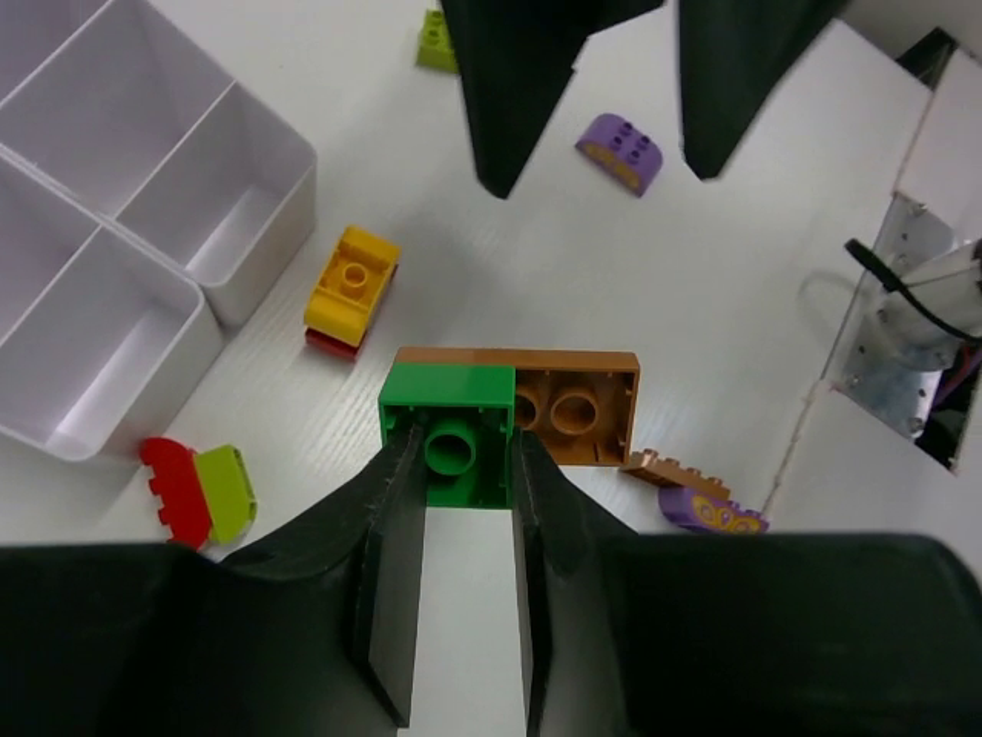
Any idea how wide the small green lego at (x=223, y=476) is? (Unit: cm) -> around 2.2 cm
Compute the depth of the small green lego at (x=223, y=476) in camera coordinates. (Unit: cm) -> around 30.5 cm
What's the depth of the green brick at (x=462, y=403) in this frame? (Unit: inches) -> around 5.4 in
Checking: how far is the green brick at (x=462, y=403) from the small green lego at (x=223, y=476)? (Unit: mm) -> around 219 mm
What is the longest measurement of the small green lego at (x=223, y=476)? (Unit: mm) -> around 45 mm
